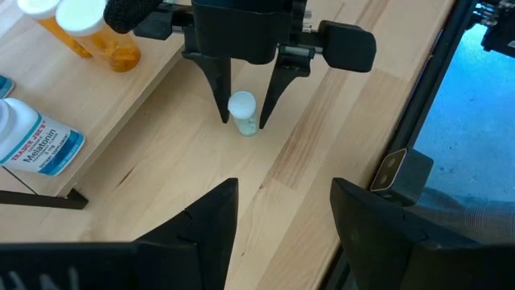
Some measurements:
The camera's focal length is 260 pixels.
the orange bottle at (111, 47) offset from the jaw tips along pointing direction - 6.6 inches
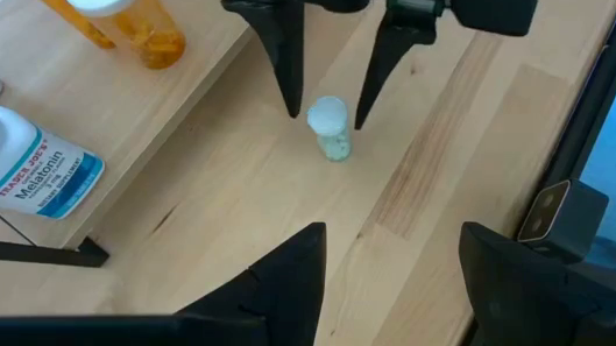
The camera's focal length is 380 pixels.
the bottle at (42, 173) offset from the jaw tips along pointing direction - 4.1 inches
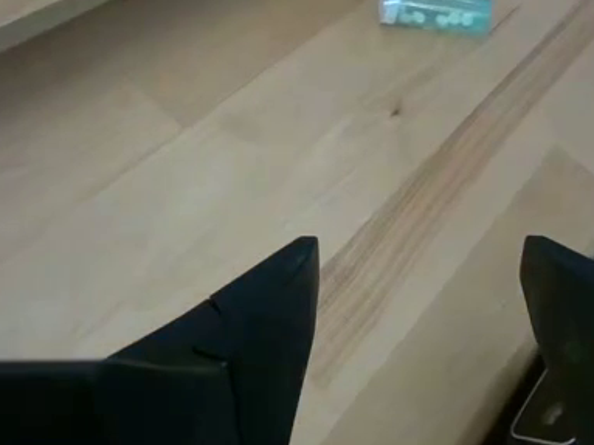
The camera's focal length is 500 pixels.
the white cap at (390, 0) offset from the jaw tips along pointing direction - 8.0 inches
